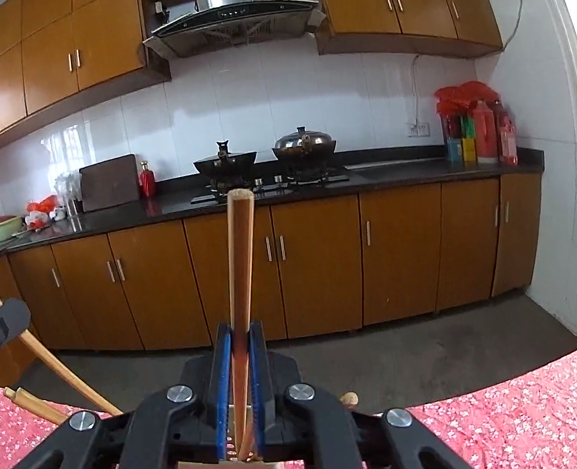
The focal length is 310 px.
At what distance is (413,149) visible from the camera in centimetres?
177.6

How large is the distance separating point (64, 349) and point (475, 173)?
246.5cm

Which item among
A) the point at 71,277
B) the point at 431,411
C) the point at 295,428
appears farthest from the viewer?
the point at 71,277

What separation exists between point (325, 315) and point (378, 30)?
1.414 metres

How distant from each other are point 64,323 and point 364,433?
1872 millimetres

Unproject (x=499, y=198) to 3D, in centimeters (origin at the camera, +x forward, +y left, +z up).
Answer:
(132.3, -107.5, 19.2)

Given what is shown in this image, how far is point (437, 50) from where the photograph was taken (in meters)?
1.511

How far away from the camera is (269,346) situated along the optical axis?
1507mm

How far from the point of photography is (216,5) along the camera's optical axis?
48.75 inches

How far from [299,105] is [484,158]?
1.095 m

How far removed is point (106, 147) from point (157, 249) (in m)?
0.909

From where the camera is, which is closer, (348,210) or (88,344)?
(348,210)

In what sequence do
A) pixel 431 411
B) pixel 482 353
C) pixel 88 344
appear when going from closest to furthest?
pixel 431 411 → pixel 482 353 → pixel 88 344

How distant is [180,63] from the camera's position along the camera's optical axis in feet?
5.178

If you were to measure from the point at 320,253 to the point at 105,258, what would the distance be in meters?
0.984

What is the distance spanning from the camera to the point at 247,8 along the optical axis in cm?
114.1

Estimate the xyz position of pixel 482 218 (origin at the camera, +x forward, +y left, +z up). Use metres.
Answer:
(1.351, -0.970, 0.093)

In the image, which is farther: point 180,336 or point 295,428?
point 180,336

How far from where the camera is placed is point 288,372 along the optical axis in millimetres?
90

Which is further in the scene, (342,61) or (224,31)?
(342,61)

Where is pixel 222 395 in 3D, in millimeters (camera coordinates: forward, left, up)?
(75, 17, -43)

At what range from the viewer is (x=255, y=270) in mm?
1356

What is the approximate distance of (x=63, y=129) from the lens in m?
1.612
